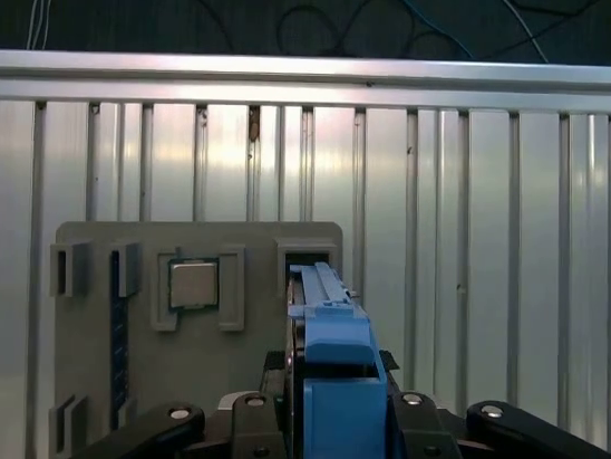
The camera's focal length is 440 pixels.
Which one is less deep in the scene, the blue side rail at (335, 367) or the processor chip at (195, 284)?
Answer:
blue side rail
